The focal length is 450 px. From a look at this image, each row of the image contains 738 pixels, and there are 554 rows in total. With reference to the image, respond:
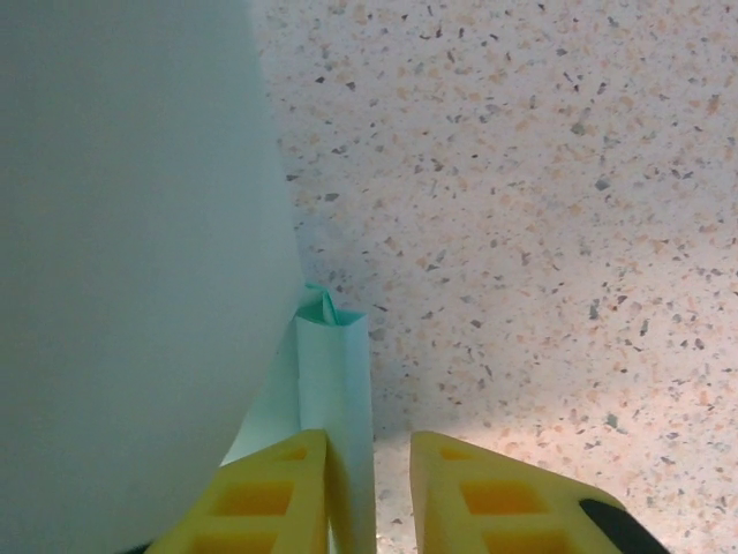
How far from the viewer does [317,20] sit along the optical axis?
12.3 cm

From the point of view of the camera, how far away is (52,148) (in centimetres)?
11.3

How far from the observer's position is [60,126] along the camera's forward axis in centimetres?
11.4

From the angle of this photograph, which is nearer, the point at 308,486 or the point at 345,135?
the point at 308,486

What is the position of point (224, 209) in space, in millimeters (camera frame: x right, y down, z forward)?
(-39, -19, 119)

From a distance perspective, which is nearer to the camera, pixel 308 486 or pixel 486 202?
pixel 308 486

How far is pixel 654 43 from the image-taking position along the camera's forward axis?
132 millimetres

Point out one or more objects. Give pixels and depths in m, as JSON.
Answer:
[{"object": "large teal panel", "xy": [126, 232], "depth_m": 0.115}]

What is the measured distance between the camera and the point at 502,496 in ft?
0.23

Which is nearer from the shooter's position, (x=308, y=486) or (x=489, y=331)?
(x=308, y=486)

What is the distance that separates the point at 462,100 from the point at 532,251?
46mm

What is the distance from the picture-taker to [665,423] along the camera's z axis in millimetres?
130

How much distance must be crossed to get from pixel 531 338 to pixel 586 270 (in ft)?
0.08

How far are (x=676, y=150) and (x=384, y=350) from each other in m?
0.10

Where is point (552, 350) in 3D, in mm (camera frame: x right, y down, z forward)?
(51, 19, 127)

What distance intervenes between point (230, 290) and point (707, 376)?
0.14 meters

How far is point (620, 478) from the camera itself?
128mm

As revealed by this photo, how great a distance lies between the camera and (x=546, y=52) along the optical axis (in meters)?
0.13
